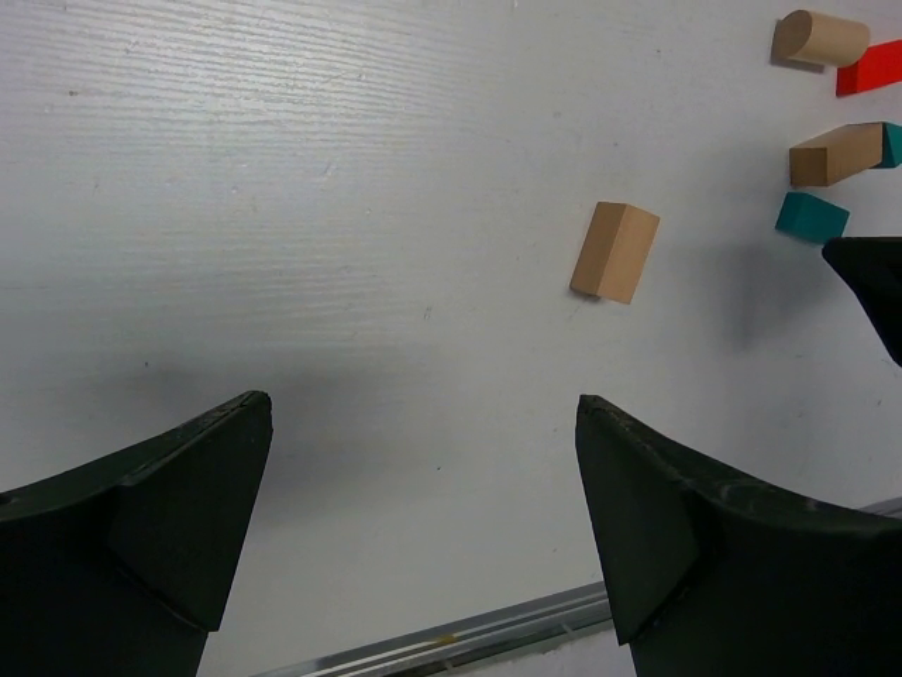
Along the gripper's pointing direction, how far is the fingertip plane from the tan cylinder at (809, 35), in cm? Around 24 centimeters to go.
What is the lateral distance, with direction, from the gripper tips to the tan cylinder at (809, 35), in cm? 21 centimeters right, more or less.
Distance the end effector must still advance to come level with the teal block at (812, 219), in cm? Roughly 21 centimeters ahead of the tips.
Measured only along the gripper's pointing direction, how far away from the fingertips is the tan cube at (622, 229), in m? Something like 0.15 meters.
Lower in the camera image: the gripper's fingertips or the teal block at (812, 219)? In the camera image, the gripper's fingertips appear lower than the teal block at (812, 219).
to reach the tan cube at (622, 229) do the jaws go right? Yes.
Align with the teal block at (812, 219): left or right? I'm going with right.
